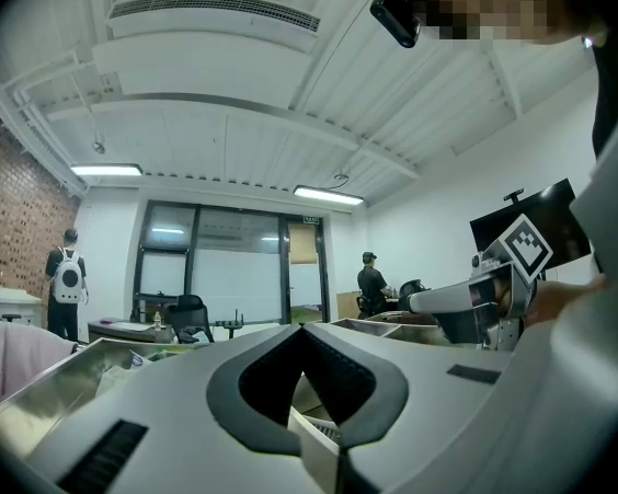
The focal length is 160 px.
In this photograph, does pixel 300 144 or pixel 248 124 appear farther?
pixel 300 144

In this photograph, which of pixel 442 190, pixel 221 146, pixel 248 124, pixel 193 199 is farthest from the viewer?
pixel 193 199

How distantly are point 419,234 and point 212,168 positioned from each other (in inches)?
146.51

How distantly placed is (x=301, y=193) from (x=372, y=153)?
1.192 m

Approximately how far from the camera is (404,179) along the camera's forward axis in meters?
2.870

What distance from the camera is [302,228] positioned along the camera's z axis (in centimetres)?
373.7

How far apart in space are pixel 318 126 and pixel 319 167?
928 mm

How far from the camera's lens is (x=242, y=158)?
7.232ft

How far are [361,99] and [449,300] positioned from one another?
222.9 cm

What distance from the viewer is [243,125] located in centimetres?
163.4

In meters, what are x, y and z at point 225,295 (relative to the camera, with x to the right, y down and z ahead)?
(-1.489, 0.870, 2.705)

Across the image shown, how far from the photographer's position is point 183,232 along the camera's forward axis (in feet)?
8.508

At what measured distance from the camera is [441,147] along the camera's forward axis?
2.036 meters

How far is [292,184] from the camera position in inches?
120.30

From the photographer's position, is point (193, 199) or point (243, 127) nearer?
point (243, 127)

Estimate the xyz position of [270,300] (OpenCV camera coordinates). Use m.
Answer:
(-0.739, 1.031, 3.035)

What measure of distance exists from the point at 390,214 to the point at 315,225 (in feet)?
5.618

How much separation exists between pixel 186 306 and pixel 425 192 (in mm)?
3963

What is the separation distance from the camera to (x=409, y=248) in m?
2.820

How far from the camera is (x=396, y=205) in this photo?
311.1 cm

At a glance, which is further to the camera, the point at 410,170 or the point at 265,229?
the point at 265,229

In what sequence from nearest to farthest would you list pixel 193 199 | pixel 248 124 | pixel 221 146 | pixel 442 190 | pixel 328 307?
pixel 248 124 → pixel 221 146 → pixel 442 190 → pixel 193 199 → pixel 328 307

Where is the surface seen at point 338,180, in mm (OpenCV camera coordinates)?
(564, -1289, 3023)
